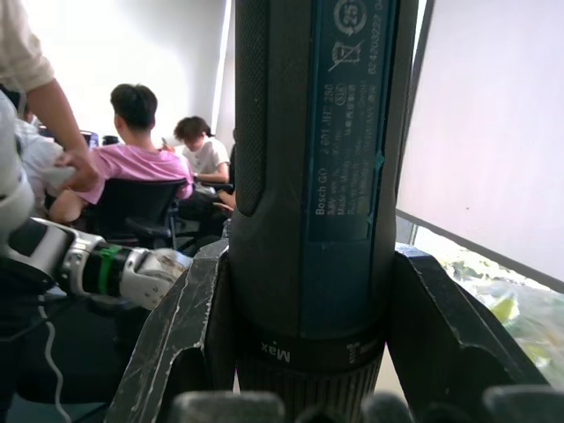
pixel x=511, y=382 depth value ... 5.4 cm
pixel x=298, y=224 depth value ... 6.5 cm
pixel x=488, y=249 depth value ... 100.7 cm
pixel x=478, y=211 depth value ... 104.9 cm
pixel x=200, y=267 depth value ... 7.5 cm
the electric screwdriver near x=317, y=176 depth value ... 6.2 cm
